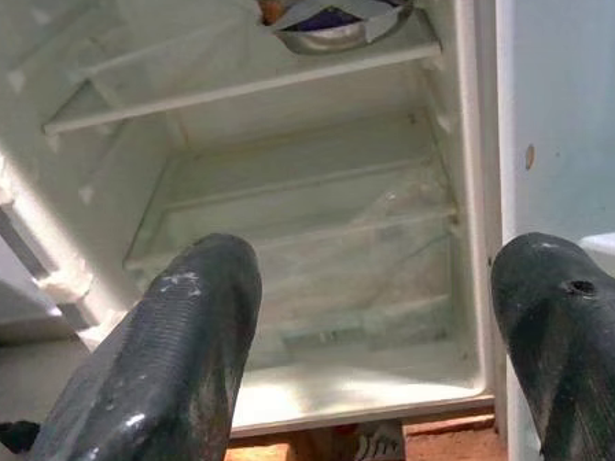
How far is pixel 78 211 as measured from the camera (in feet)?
1.867

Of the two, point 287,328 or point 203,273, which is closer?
point 203,273

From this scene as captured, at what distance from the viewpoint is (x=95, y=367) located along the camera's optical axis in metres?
0.066

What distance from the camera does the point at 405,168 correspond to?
26.11 inches

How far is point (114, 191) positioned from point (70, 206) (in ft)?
0.282

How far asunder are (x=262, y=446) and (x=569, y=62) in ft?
1.981

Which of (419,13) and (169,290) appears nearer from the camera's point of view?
(169,290)

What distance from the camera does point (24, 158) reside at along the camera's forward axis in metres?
0.508

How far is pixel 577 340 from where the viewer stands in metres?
0.069

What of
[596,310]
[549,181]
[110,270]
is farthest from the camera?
[110,270]

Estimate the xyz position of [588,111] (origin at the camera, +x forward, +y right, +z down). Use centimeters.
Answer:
(30.6, 15.9, -6.7)

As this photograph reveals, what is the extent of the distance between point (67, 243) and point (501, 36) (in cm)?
44.0

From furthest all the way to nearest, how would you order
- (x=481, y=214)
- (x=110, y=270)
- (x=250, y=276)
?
1. (x=110, y=270)
2. (x=481, y=214)
3. (x=250, y=276)

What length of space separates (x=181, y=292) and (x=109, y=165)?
0.606 m

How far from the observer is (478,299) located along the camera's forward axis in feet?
1.841

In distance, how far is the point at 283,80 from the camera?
0.498m

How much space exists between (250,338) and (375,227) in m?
0.496

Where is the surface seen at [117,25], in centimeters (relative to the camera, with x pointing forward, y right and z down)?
(69.4, -23.1, -25.0)

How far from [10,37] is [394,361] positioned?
0.539 meters

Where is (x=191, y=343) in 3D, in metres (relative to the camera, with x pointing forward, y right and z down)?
(0.066, -0.014, 0.013)

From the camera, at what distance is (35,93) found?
21.14 inches

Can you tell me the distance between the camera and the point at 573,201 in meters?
0.315

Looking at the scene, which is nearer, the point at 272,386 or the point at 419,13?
the point at 419,13
